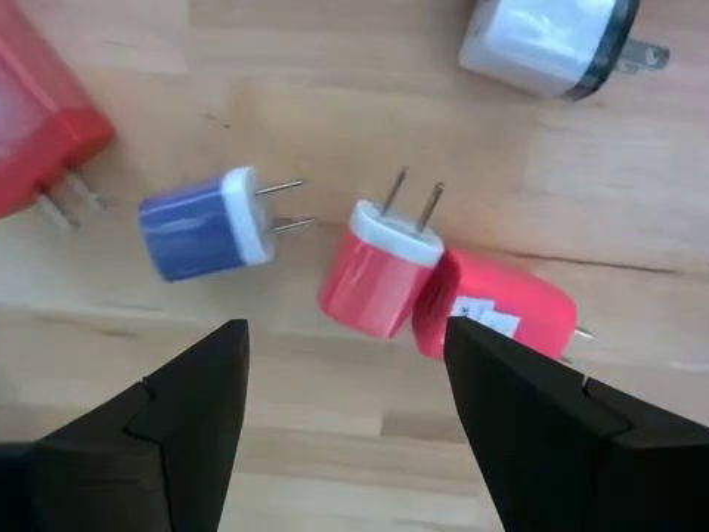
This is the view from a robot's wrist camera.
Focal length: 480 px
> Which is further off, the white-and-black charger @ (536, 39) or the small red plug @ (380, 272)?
the small red plug
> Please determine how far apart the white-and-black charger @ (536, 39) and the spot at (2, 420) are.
9.6 in
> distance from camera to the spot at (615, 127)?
6.5 in
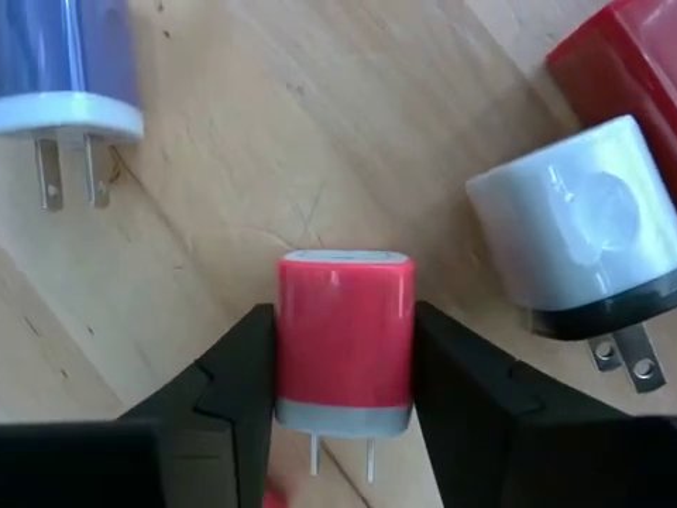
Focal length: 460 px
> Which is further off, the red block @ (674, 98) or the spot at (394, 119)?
the spot at (394, 119)
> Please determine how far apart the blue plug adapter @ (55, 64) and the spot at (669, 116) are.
4.5 in
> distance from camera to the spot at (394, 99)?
4.3 in
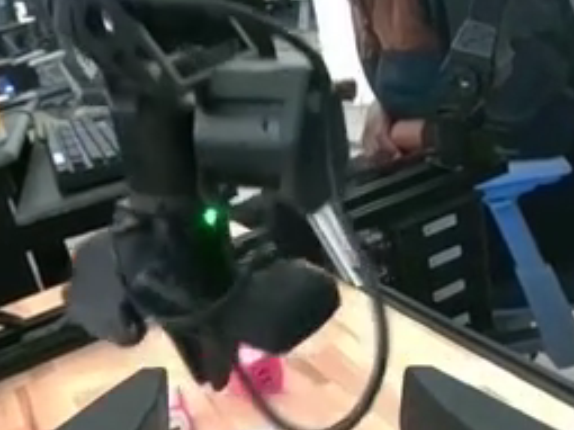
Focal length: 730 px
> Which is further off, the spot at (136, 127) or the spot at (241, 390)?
the spot at (241, 390)
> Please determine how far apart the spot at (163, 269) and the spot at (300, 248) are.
14.9 in
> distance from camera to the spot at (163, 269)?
15.8 in
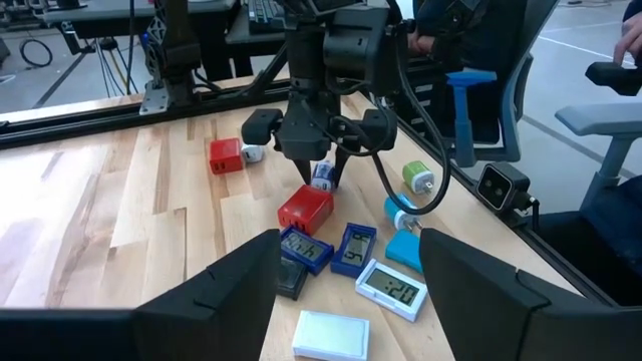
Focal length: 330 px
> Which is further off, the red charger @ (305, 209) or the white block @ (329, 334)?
the red charger
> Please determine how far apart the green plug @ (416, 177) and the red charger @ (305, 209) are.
5.9 in
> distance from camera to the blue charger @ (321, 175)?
17.4 in
